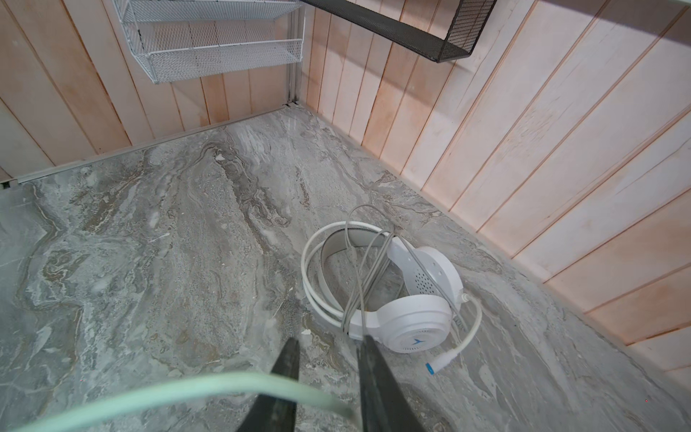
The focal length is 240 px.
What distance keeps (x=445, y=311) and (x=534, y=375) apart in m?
0.201

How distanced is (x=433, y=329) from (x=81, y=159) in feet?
2.419

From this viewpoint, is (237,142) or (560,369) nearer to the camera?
(560,369)

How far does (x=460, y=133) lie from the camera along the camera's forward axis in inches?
18.85

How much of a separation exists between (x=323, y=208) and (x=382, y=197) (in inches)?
5.35

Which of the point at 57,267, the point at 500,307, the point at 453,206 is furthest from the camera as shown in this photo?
the point at 453,206

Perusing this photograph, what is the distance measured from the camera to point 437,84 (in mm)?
477

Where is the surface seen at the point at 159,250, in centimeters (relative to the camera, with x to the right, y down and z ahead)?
(-25.8, 5.7, 37.2)

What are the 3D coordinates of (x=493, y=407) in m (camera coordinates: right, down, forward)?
(0.213, 0.235, 0.309)

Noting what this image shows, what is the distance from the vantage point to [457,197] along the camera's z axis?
0.530 meters

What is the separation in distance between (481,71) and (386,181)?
9.93 inches

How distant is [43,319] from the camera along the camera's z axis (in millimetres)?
294

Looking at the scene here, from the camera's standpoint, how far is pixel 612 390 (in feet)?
1.131

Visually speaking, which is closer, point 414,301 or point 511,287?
point 414,301

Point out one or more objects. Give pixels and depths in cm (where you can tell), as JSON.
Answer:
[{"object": "green cable", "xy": [157, 396]}, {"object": "white headphones", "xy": [411, 318], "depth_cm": 27.2}]

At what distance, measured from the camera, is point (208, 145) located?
545mm

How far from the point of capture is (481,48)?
40.8 centimetres

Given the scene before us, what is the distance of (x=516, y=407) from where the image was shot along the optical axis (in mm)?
313
